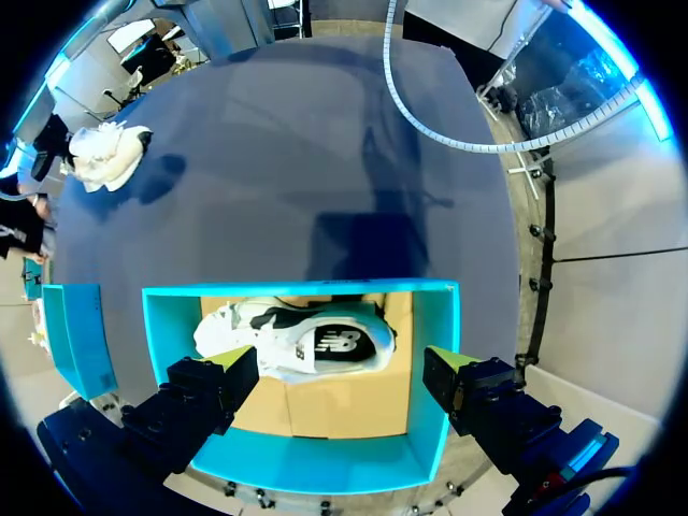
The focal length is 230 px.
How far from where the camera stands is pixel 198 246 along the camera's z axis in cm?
34.8

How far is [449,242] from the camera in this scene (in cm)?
35.1

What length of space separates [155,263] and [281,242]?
0.933 ft

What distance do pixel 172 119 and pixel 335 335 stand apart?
2.061 feet

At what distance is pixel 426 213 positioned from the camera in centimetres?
35.4

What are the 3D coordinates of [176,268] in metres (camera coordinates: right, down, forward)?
(-0.311, 0.010, 0.346)

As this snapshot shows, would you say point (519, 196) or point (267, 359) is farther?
point (519, 196)

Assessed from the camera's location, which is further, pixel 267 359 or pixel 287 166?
pixel 287 166

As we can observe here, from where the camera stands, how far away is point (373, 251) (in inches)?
13.77

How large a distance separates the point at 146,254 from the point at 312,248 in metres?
0.365

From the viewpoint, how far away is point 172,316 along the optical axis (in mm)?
256

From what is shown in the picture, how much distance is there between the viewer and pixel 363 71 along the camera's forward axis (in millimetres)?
372

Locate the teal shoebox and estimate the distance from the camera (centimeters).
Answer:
(435, 323), 25.2 centimeters

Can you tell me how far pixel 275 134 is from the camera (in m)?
0.361

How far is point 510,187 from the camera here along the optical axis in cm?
114.7

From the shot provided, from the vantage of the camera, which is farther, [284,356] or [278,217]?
[278,217]

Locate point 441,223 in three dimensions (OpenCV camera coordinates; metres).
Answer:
(0.166, -0.067, 0.353)

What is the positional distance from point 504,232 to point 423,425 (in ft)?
1.209
